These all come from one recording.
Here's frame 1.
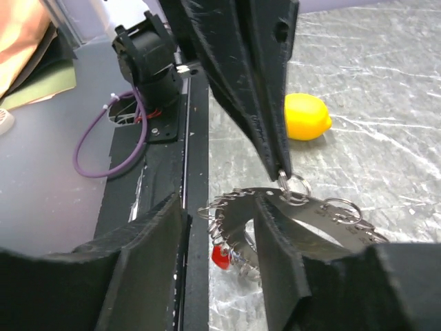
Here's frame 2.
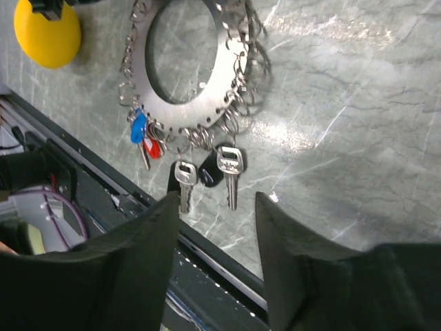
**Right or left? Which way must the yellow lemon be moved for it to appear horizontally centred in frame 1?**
left

